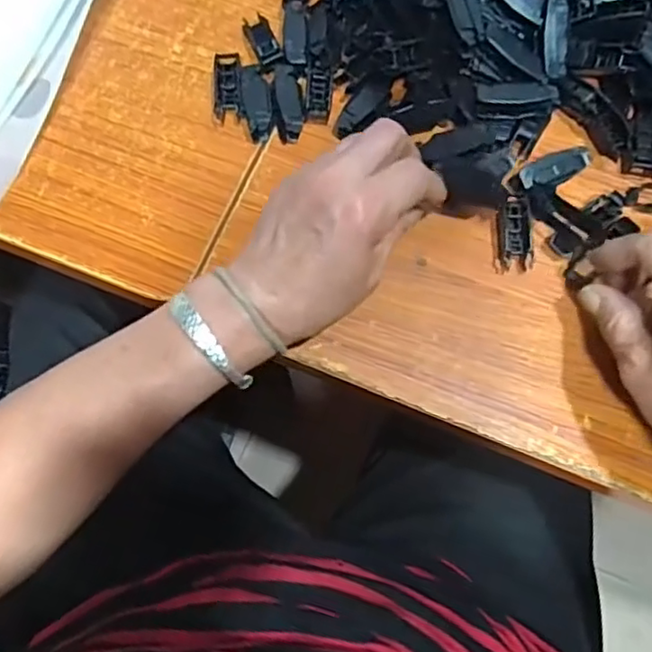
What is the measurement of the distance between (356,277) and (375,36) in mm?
175

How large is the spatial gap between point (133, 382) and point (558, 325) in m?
0.24

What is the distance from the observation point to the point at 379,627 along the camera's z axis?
349 mm

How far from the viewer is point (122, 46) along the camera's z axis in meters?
0.43

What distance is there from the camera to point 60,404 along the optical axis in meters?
0.31

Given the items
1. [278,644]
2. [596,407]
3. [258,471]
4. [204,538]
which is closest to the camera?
[278,644]

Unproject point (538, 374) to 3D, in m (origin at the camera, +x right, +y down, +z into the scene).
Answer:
(0.123, 0.028, 0.366)

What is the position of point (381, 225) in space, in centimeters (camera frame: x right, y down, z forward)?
(2.8, -5.0, 31.4)

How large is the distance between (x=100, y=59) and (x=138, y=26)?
3.7 centimetres

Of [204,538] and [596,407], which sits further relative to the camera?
[204,538]

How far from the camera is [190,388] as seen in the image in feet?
1.06

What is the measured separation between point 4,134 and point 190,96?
0.13 m

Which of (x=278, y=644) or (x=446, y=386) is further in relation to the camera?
(x=446, y=386)

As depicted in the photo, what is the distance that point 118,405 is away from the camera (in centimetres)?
31.1

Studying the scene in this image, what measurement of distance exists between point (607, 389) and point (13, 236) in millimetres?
372

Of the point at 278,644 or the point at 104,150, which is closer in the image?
the point at 278,644

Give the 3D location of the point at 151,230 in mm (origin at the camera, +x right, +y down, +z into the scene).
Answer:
(-109, -60, 395)

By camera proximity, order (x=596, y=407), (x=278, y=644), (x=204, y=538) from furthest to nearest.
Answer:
(x=204, y=538)
(x=596, y=407)
(x=278, y=644)

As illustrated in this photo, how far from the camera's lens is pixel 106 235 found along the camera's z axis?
0.39 metres

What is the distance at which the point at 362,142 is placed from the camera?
326mm

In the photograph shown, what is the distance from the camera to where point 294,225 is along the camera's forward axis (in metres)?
0.32

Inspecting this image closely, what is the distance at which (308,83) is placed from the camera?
1.332ft

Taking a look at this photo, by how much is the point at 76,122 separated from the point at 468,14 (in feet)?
0.85
